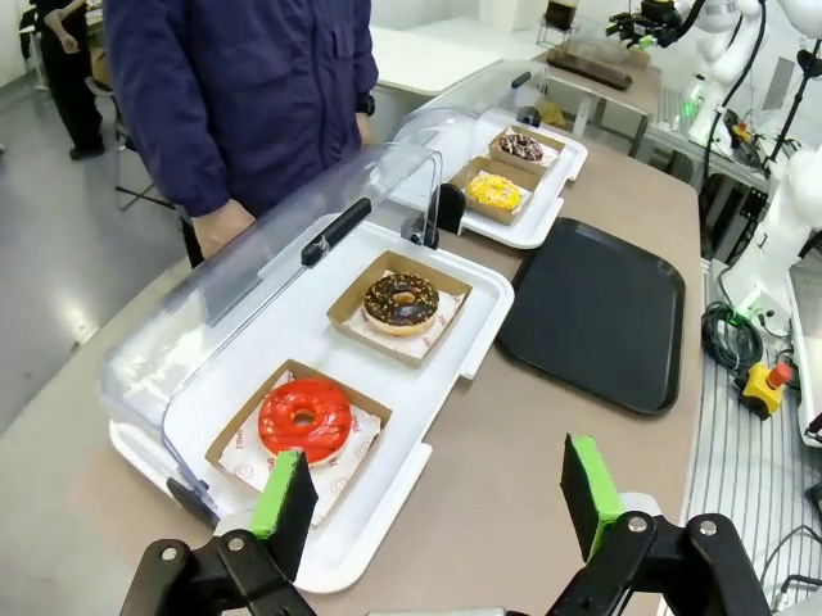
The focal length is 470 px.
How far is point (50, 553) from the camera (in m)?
0.962
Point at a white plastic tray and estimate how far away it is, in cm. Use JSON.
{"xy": [292, 327], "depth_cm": 55.2}
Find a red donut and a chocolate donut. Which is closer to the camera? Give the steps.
Red donut: at (303, 413), depth: about 45.4 cm
Chocolate donut: at (401, 302), depth: about 57.0 cm
Compare the depths: 45.4 < 57.0
Closer to the camera: red donut
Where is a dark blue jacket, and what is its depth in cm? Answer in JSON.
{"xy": [238, 90], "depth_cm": 56.9}
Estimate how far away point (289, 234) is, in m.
0.397
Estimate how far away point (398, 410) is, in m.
0.490
